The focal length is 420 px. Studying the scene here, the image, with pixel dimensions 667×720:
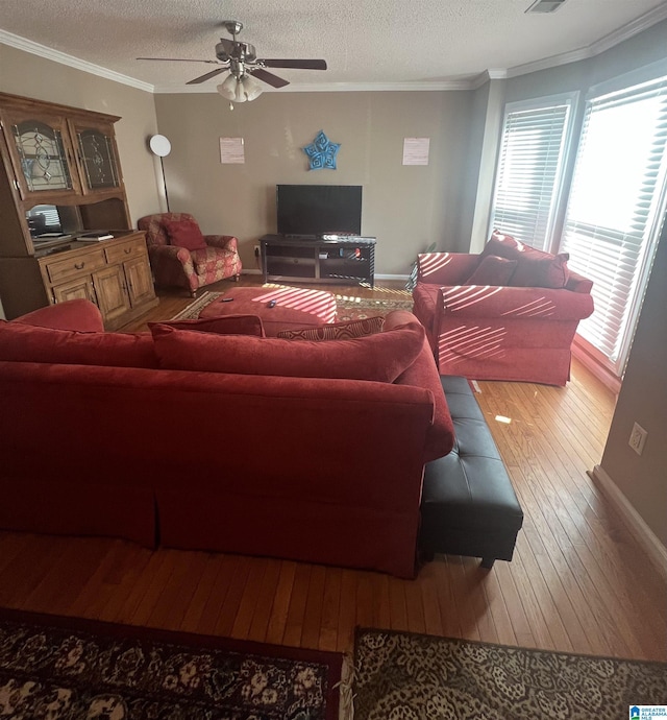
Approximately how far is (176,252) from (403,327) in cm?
391

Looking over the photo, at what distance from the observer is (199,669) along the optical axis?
4.31 ft

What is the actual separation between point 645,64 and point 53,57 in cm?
477

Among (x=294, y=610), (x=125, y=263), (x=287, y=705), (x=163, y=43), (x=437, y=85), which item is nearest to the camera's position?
(x=287, y=705)

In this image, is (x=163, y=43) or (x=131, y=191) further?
(x=131, y=191)

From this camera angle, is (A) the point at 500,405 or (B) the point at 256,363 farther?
(A) the point at 500,405

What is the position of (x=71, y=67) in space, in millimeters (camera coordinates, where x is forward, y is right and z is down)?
(3994, -2496, -2783)

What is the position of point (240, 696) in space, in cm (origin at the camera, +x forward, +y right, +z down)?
(125, -28, 100)

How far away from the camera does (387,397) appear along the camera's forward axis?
51.6 inches

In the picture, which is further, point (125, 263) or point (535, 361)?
point (125, 263)

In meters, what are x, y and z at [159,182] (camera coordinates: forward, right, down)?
(5.76, -2.38, -2.44)

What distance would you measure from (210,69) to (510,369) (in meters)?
4.30

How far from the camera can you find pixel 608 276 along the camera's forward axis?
322cm

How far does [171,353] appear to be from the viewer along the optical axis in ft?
4.80

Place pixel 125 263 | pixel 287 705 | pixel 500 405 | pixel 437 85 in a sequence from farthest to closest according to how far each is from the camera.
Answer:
pixel 437 85 → pixel 125 263 → pixel 500 405 → pixel 287 705

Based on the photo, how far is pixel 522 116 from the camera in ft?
14.2

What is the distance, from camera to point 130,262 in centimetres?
432

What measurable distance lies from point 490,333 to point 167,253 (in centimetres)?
369

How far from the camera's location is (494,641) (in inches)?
55.2

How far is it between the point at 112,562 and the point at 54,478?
1.32ft

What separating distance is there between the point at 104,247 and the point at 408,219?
3700 millimetres

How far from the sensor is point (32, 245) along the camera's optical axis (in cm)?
329

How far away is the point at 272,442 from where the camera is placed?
1394 millimetres
